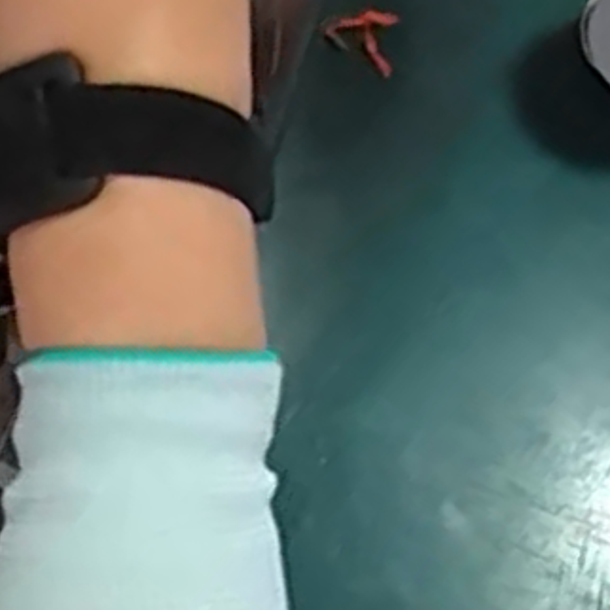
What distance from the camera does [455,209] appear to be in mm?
597

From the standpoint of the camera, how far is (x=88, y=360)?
0.263 meters

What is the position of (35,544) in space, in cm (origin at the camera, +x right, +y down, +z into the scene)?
(-5.4, 4.8, 26.0)

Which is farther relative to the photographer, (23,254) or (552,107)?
(552,107)

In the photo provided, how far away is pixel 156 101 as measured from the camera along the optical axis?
0.918 ft

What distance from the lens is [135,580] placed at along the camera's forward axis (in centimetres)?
25.3

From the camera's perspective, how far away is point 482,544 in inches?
20.86

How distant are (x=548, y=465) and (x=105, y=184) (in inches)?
12.76

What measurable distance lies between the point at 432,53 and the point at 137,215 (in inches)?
15.44

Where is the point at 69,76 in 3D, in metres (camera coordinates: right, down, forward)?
(-0.052, -0.051, 0.275)

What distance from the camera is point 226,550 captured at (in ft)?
0.885

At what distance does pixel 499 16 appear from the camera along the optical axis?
64.5 cm

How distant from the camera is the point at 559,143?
60.9cm

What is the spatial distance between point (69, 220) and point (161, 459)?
55 mm

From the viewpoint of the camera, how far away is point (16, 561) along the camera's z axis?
0.858ft

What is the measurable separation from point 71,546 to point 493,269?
35.8 centimetres

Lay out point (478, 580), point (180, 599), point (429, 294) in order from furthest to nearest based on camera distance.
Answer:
point (429, 294), point (478, 580), point (180, 599)

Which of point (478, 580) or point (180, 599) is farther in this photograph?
point (478, 580)

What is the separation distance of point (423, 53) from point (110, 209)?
1.285 ft

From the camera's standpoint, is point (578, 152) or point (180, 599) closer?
point (180, 599)

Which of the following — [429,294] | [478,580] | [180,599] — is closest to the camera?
[180,599]

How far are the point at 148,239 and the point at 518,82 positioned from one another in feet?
1.322

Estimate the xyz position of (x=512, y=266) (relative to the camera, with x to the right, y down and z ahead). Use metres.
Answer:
(0.099, -0.018, 0.583)
